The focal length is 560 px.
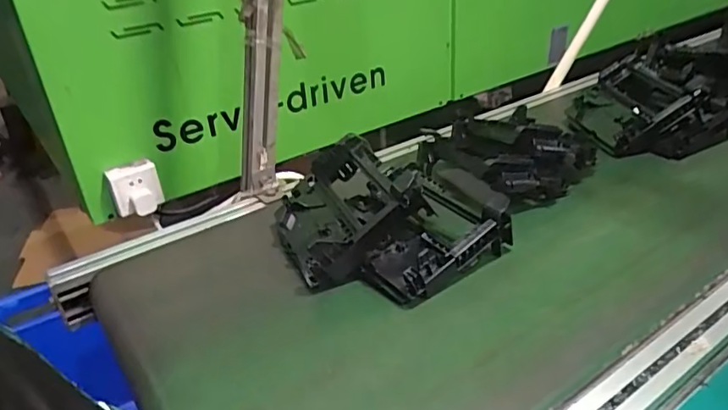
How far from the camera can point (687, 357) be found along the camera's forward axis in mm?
524

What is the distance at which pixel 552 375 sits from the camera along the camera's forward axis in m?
0.510

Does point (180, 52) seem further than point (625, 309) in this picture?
Yes

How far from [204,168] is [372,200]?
0.636 m

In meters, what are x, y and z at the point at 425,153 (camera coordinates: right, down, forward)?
(0.097, -0.081, 0.886)

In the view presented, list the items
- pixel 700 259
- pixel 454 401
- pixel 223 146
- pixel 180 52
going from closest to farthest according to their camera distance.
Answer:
1. pixel 454 401
2. pixel 700 259
3. pixel 180 52
4. pixel 223 146

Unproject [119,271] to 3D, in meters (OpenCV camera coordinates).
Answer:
(-0.320, 0.087, 0.733)

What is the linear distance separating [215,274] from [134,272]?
0.114 metres

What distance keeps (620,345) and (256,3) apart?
0.664 m

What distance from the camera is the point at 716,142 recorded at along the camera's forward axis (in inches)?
35.80

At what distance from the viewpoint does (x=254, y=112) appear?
83.5 centimetres

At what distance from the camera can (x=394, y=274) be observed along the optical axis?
0.664 m

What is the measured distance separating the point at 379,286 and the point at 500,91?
4.283 ft

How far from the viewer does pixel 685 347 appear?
21.05 inches

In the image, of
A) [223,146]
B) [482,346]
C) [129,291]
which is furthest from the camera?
[223,146]

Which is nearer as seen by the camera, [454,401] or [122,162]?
[454,401]

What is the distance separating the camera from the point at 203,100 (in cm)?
117.9

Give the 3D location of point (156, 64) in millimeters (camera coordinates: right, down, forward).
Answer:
(-403, -272, 1084)

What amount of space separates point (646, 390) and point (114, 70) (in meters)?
0.990

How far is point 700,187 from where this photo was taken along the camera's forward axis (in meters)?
0.822

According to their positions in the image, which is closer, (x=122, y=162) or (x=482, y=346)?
(x=482, y=346)

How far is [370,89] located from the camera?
4.789 feet

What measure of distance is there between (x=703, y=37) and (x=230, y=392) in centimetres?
139.6
